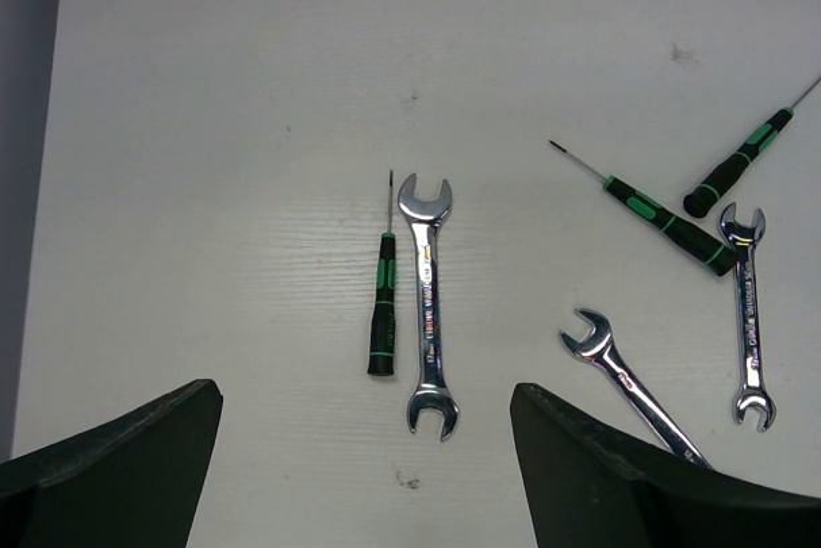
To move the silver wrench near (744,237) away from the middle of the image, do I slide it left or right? Right
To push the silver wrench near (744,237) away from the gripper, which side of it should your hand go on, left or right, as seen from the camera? Left
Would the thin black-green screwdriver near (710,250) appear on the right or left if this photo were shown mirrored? Left
